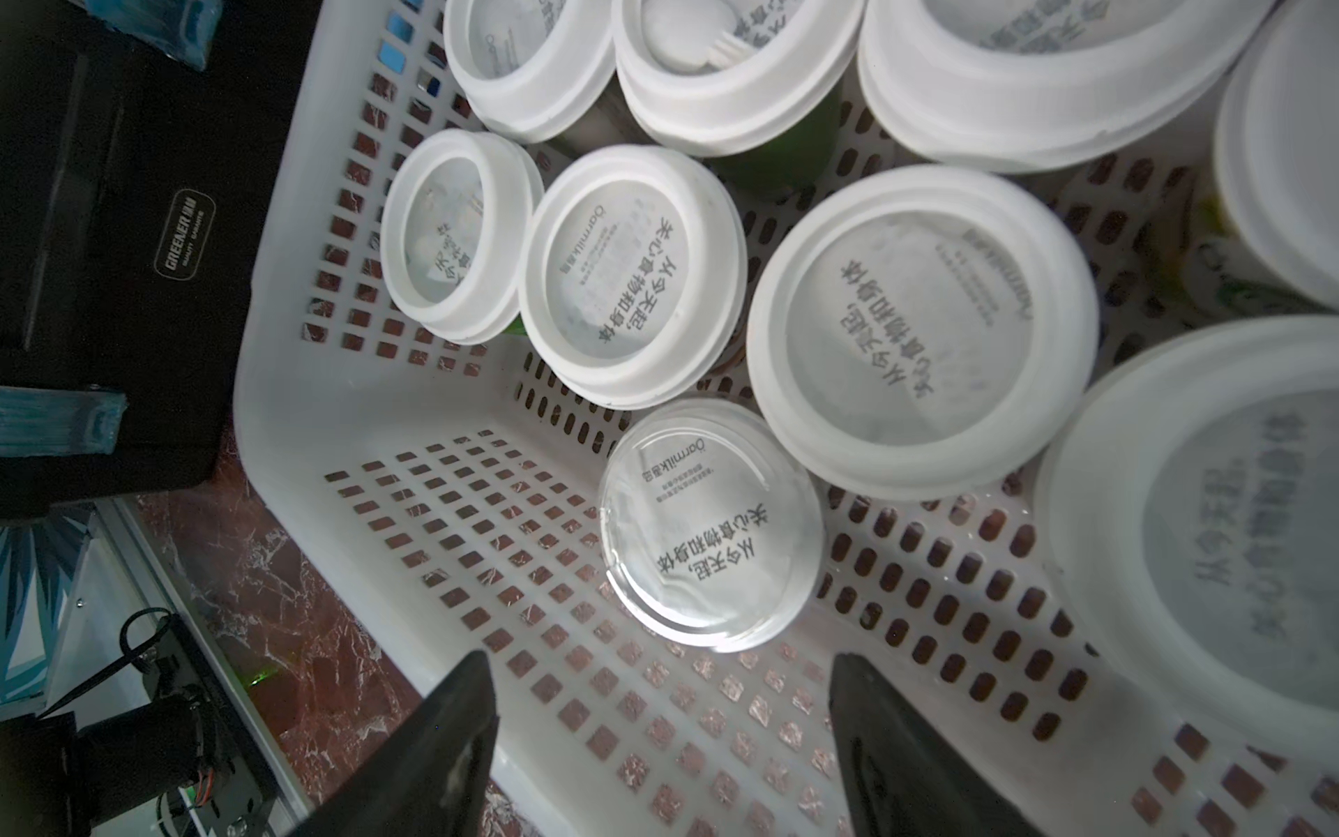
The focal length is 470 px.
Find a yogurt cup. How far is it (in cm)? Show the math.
Position in the image: (708, 501)
Edge pixels: (627, 434), (787, 623)
Apparent size = sqrt((787 - 627)^2 + (623 - 434)^2) = 248 px
True size: about 7.1 cm
Depth = focal length * true size / apparent size = 470 * 7.1 / 248 = 13.5 cm
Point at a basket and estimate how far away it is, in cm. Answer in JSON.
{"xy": [425, 455], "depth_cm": 20.5}
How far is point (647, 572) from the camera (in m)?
0.151
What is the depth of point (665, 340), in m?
0.126
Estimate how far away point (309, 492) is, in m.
0.168
